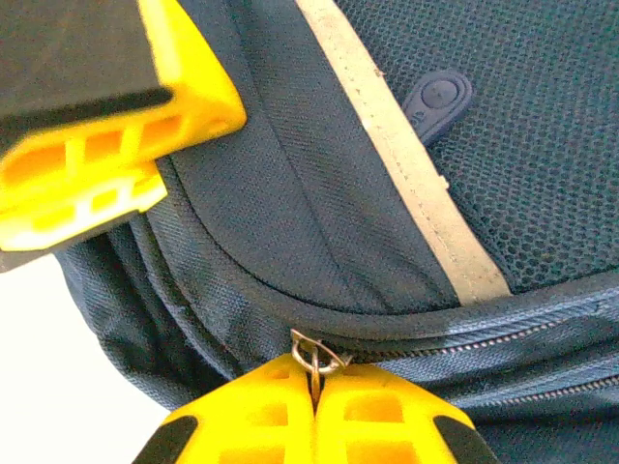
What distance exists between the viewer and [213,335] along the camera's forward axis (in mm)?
106

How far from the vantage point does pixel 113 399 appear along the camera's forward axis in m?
0.194

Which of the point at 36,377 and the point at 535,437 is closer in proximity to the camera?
the point at 535,437

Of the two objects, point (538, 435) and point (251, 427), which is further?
point (538, 435)

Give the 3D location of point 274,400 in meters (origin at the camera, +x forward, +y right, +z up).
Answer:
(0.071, -0.007, -0.032)

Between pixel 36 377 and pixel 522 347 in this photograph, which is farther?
pixel 36 377

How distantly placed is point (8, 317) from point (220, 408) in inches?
8.41

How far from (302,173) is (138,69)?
4.2 cm

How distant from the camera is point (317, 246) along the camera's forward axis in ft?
0.278

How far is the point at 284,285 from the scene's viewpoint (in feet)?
0.263

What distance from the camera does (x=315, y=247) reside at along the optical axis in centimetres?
8.4

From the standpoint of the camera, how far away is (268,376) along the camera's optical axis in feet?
0.260

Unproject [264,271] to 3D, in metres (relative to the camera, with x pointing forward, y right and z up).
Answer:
(0.082, -0.010, -0.009)

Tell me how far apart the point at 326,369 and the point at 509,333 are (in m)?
0.038

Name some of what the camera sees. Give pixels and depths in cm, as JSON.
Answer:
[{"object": "backpack", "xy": [290, 192], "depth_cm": 8.8}]

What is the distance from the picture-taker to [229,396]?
0.071 m

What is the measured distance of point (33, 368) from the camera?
0.204m

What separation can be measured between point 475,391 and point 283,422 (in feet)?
0.153
